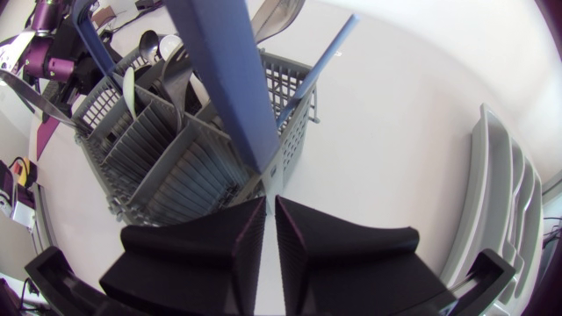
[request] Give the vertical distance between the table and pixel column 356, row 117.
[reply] 0.000 metres.
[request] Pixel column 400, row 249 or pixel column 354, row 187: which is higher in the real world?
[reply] Pixel column 400, row 249.
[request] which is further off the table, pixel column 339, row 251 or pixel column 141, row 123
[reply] Pixel column 339, row 251.
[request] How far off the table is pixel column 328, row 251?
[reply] 0.161 metres.
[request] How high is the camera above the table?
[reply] 0.207 metres.
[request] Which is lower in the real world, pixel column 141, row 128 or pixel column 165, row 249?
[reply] Pixel column 141, row 128.
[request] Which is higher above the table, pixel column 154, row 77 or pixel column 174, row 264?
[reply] Pixel column 174, row 264.
